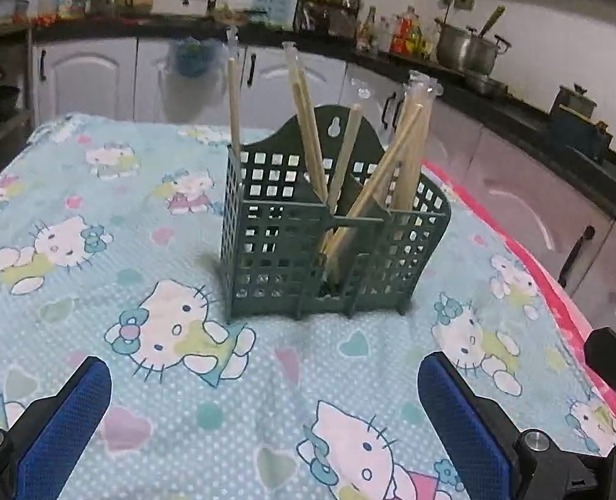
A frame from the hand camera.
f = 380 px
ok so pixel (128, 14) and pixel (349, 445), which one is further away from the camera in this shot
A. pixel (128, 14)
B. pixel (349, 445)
A. pixel (128, 14)
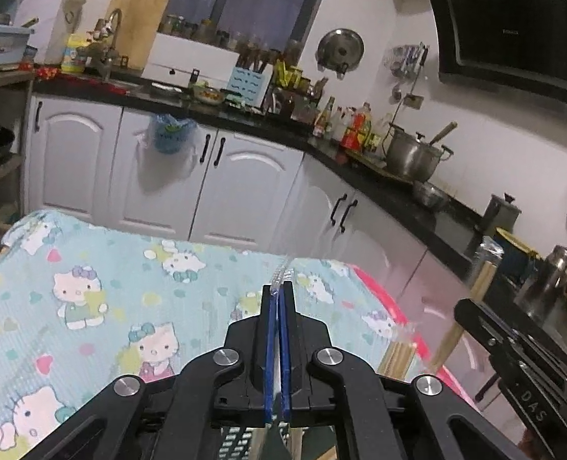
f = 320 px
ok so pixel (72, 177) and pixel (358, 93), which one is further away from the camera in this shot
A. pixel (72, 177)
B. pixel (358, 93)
B. pixel (358, 93)
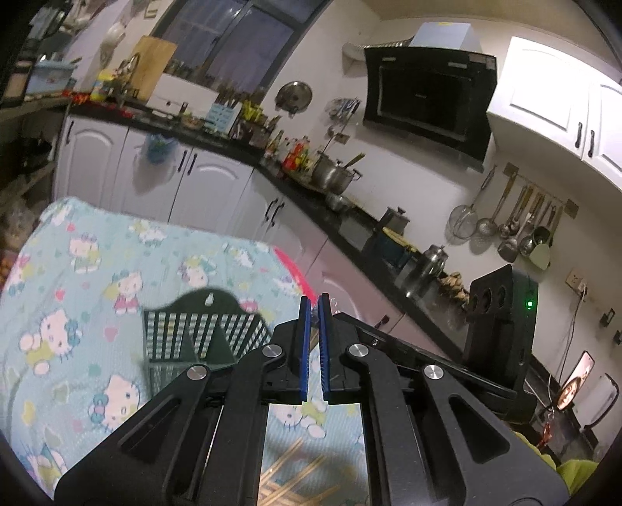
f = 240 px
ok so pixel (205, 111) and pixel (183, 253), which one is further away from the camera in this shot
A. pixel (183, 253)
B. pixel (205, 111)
B. pixel (205, 111)
